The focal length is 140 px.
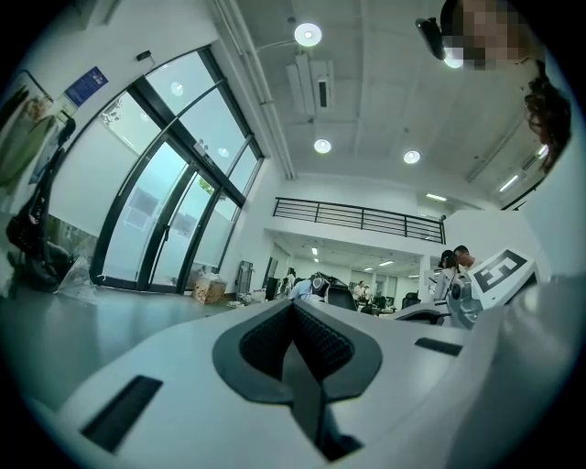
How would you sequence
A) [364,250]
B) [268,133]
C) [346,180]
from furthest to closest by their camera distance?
[346,180] → [364,250] → [268,133]

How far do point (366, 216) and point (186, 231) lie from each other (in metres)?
5.135

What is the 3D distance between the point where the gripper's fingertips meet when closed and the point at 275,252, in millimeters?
6785

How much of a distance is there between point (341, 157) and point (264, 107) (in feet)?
12.041

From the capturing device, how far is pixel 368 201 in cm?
463.9

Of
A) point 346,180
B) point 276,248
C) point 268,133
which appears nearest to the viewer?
point 268,133

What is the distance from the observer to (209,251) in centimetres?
299.2

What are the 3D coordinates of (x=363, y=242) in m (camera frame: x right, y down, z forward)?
(2.203, 0.307, 3.989)

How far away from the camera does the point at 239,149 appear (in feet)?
11.050

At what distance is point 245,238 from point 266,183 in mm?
1969

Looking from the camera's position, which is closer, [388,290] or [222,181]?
[222,181]

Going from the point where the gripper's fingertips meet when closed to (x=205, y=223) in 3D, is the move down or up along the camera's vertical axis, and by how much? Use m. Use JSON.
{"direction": "up", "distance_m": 0.234}

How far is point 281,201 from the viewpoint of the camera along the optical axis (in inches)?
208.82

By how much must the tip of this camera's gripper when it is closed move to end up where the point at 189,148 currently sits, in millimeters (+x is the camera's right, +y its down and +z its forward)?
(-1858, -1567, 1840)

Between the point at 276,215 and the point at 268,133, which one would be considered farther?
the point at 276,215

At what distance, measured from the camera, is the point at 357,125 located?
12.552 feet

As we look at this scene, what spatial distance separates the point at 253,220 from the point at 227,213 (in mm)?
847

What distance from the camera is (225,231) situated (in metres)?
3.448

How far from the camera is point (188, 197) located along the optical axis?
2.242 meters

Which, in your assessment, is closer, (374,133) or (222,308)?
(222,308)

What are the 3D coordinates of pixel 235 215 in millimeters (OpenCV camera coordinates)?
(-1564, -468, 3736)

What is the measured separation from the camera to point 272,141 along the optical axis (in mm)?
4108

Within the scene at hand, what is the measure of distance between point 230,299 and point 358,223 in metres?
4.511

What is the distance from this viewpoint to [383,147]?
4.259 meters

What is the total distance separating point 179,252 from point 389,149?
722.5 cm

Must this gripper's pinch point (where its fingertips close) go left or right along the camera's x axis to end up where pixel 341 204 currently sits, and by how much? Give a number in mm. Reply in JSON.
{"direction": "right", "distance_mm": 1779}

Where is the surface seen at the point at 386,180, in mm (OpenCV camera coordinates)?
(3696, -1996, 4585)
